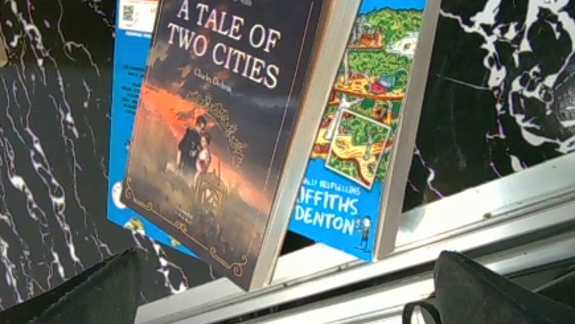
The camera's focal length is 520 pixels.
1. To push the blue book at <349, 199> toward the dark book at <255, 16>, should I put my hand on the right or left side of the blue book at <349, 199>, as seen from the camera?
Right.
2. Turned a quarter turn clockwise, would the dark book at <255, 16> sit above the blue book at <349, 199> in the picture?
Yes.
